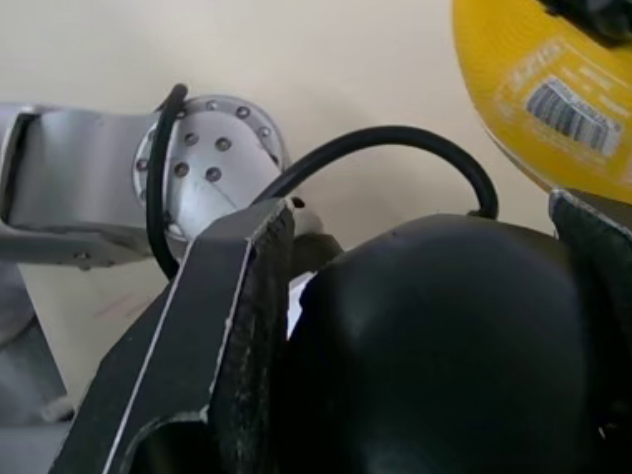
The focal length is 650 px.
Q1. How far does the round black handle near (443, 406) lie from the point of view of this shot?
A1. Roughly 7.0 cm.

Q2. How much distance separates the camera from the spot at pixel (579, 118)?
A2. Roughly 19.7 cm.

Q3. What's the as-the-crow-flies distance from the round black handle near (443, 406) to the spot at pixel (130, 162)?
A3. Roughly 21.4 cm.

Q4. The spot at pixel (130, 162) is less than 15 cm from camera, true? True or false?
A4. False.

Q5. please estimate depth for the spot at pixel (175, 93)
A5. Roughly 25.8 cm.

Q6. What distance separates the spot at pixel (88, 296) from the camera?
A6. Roughly 35.0 cm.

